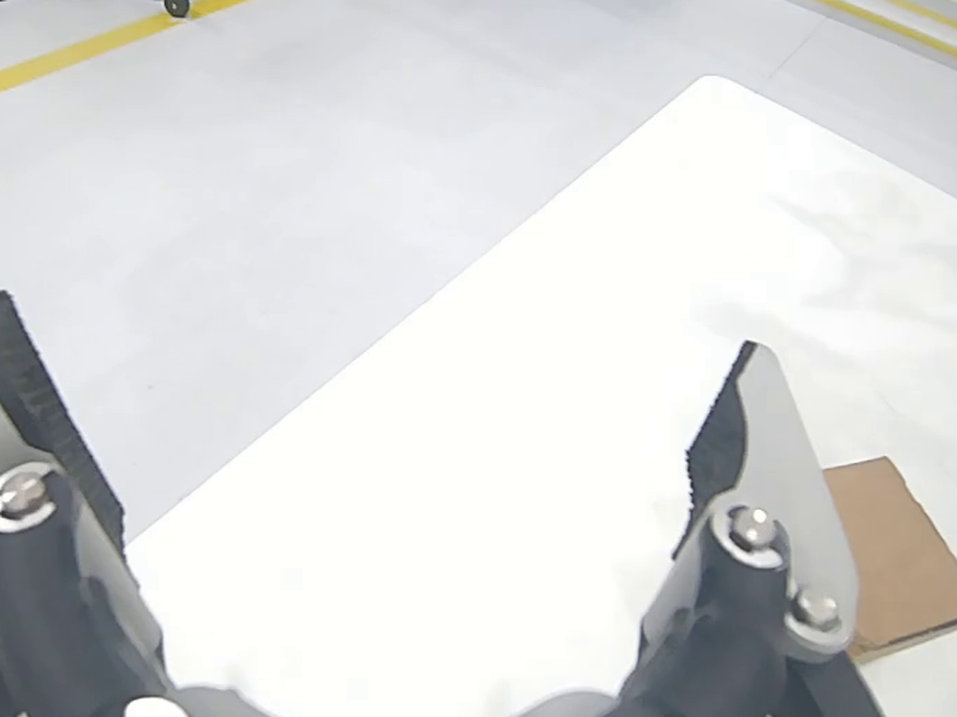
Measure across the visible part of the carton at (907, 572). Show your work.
Real size ≈ 8.8 cm
Opposite edges: (884, 458), (921, 641)
Size in the image = √((921 - 884)² + (641 - 458)²) = 187 px
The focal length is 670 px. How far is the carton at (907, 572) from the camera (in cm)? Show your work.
Depth = focal length × real size / size in the image = 670 × 8.8 / 187 = 31.5 cm
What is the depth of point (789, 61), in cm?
217.3
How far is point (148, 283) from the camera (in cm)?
125.6
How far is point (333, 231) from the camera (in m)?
1.403
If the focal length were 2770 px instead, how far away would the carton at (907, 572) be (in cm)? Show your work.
Depth = focal length × real size / size in the image = 2770 × 8.8 / 187 = 130.4 cm
